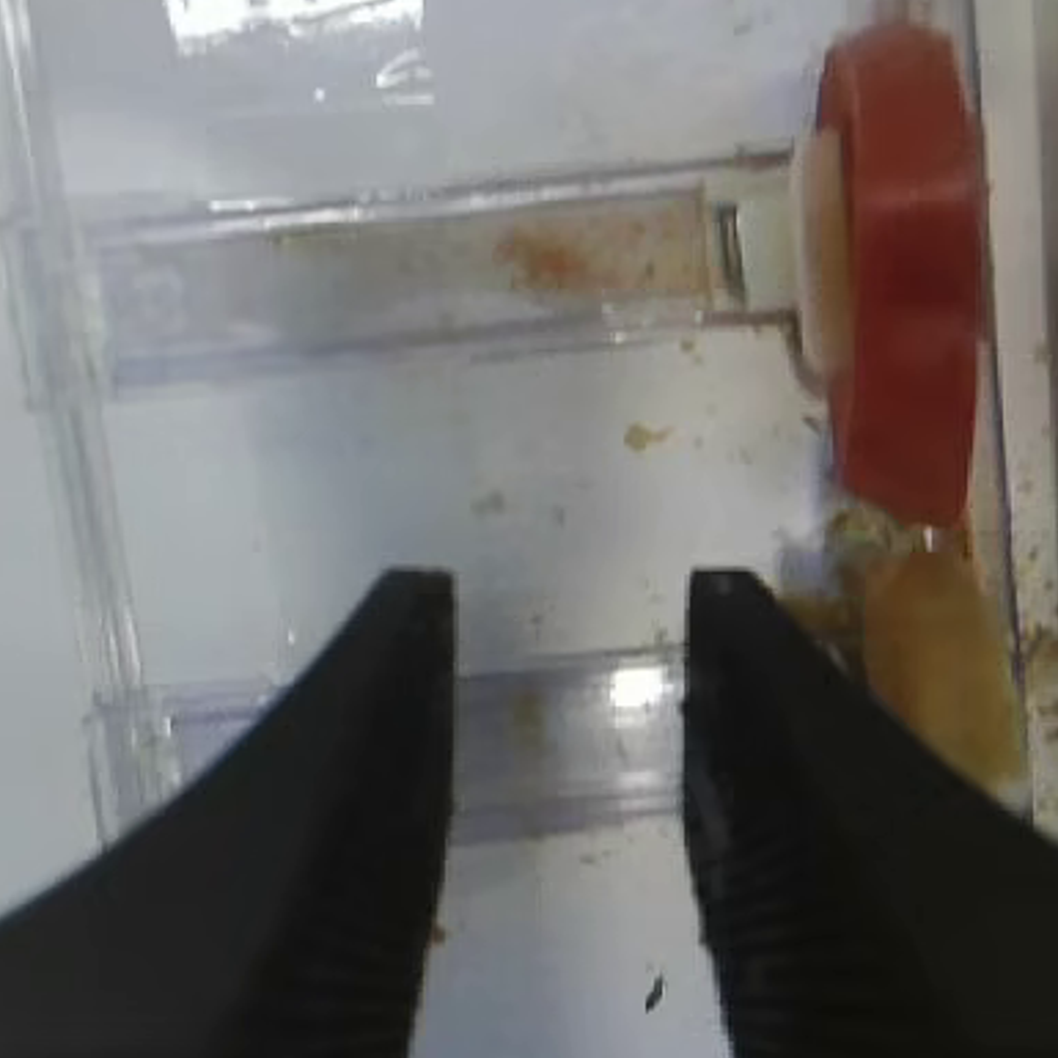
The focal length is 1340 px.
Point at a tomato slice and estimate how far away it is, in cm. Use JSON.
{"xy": [902, 399], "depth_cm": 19.9}
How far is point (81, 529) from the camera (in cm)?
27.3
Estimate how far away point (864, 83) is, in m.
0.20
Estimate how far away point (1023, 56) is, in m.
0.26
